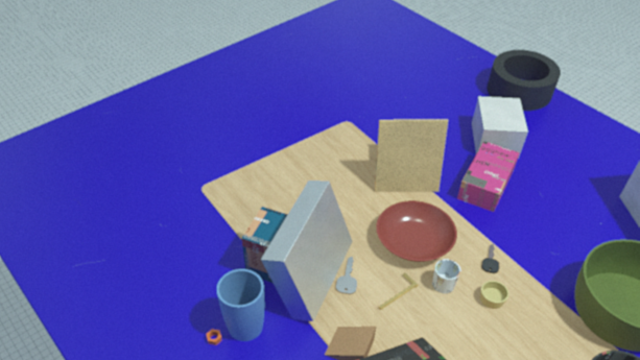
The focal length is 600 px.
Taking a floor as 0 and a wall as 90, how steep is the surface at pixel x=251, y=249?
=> ~90°
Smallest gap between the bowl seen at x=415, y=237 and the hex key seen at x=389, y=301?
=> ~16 mm
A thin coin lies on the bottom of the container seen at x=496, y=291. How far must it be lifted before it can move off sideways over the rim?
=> ~12 mm
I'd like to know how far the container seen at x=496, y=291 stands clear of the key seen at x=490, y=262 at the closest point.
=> ~25 mm
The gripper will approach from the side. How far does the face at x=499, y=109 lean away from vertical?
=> ~90°
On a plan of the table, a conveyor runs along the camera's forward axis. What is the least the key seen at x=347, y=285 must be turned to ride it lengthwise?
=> ~9°
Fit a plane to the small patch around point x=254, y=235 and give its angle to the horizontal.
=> ~1°
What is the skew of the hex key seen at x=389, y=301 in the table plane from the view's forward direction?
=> ~51°
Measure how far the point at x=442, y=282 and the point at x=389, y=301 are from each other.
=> ~68 mm
